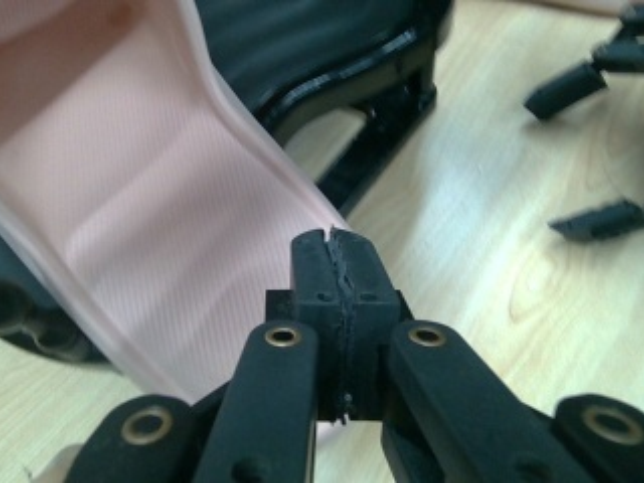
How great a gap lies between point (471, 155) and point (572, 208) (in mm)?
67

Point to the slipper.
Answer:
(127, 190)

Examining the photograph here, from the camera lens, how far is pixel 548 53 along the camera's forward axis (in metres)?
0.328

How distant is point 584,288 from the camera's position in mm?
253

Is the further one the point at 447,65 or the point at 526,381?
the point at 447,65

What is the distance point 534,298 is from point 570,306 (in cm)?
1.8

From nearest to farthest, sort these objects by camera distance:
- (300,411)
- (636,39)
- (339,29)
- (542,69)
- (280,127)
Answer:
(300,411)
(280,127)
(339,29)
(636,39)
(542,69)

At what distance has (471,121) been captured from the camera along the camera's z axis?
310 mm

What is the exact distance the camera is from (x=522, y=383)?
0.773ft

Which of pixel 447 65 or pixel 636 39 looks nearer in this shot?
pixel 636 39

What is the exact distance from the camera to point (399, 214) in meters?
0.286

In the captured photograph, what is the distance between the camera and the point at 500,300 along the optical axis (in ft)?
0.838

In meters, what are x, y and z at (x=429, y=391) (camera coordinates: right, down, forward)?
(0.015, 0.021, 0.061)

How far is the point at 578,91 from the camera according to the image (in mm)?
281

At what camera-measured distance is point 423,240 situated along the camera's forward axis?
0.277 m

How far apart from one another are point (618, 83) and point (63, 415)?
0.419 meters

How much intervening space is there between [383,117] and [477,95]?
72 millimetres

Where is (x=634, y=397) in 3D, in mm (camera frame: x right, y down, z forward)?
(152, 77, 228)
